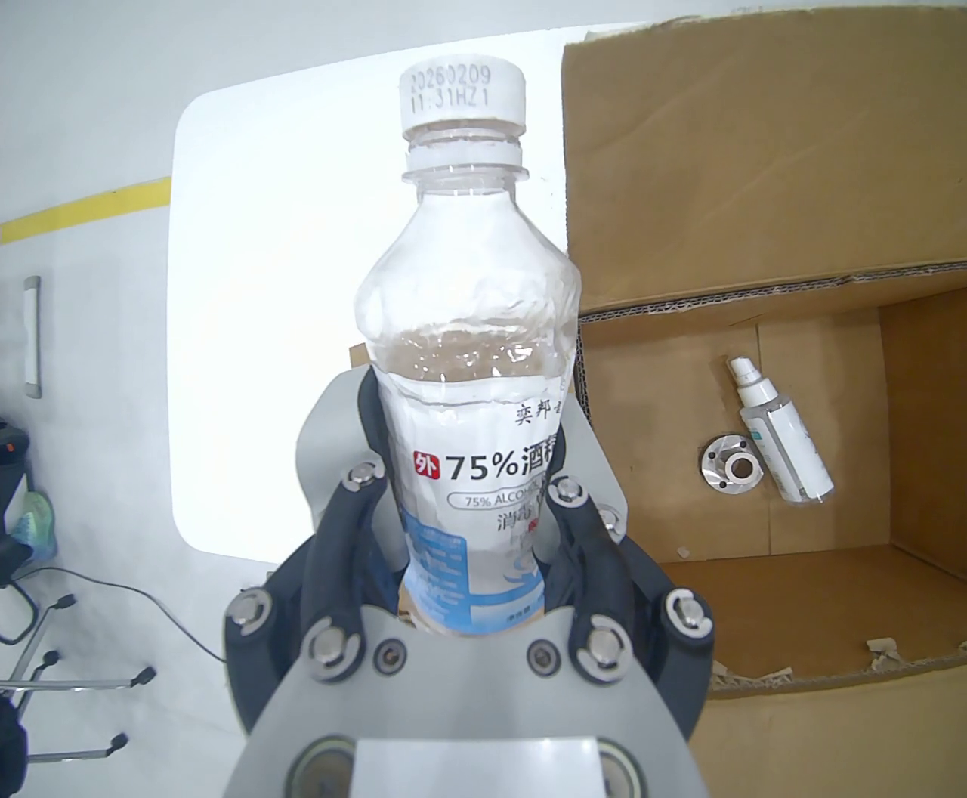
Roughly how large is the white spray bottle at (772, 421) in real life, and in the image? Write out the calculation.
Physical size ≈ 13.6 cm
Endpoints: (741, 357), (813, 502)
Apparent size = sqrt((813 - 741)^2 + (502 - 357)^2) = 162 px
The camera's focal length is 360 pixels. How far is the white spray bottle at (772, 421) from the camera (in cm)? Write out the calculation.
Distance = focal length * physical size / apparent size = 360 * 13.6 / 162 = 30.2 cm
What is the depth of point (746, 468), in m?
0.322
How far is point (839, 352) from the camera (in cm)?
31.2
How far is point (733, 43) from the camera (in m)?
0.107
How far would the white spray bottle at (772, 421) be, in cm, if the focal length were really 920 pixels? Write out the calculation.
Distance = focal length * physical size / apparent size = 920 * 13.6 / 162 = 77.2 cm
